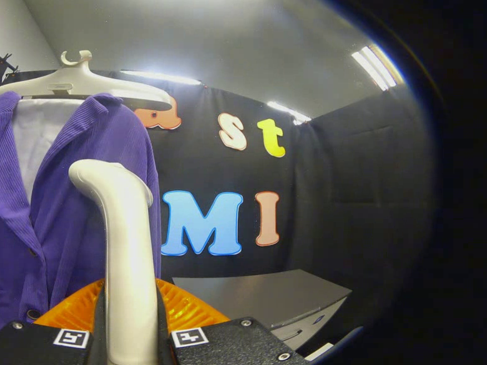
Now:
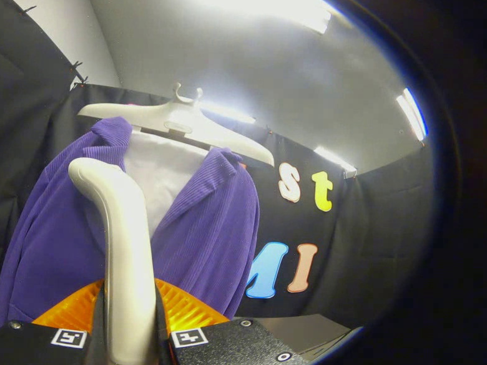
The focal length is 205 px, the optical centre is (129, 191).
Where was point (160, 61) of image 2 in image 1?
[94, 39]
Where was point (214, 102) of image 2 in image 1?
[152, 68]
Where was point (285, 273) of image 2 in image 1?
[247, 225]
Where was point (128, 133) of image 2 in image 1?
[15, 102]
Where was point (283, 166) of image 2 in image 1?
[222, 116]
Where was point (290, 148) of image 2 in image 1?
[228, 99]
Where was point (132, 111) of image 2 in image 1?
[27, 84]
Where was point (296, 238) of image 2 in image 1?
[251, 187]
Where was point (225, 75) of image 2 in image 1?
[161, 43]
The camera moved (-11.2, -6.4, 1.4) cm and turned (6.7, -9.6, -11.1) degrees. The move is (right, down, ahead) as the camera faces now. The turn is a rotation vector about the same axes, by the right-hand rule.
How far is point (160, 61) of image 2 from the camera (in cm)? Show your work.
Match in image 1: (94, 39)
Lens distortion: too large to triangulate
Estimated depth ≈ 229.2 cm
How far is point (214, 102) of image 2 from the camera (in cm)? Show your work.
Match in image 1: (152, 68)
Lens distortion: too large to triangulate
Estimated depth ≈ 271.6 cm
